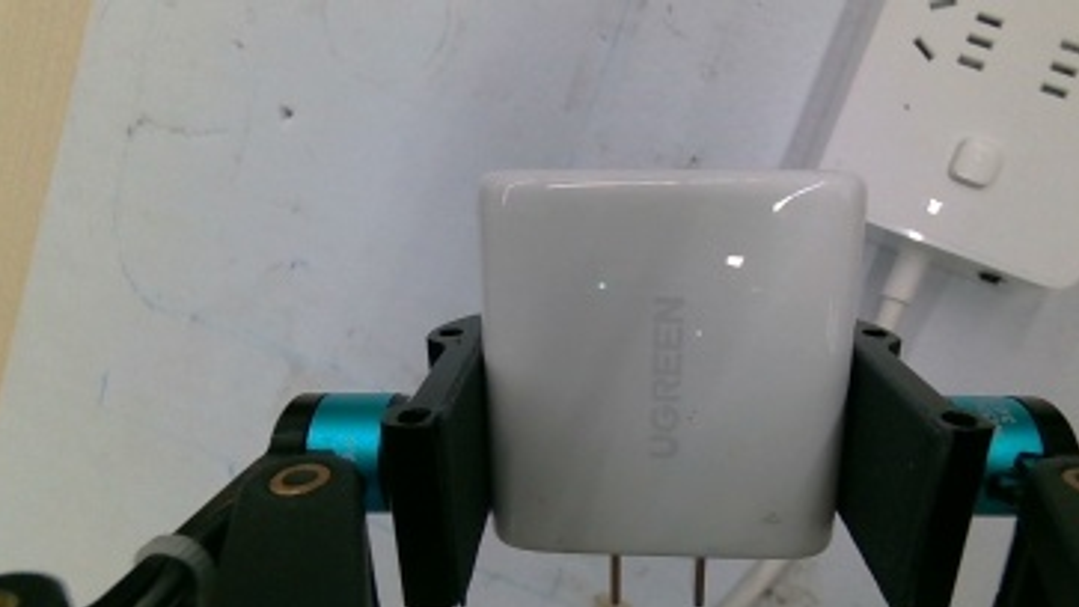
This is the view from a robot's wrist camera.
What's the depth to the small white plug adapter seen at (x=673, y=278)? Use a full sentence.
Answer:
Looking through the camera, the small white plug adapter seen at (x=673, y=278) is about 8.8 cm away.
How much is the width of the small white plug adapter seen at (x=673, y=278)? Use a full sentence.
Answer:
The small white plug adapter seen at (x=673, y=278) measures 5.2 cm across.
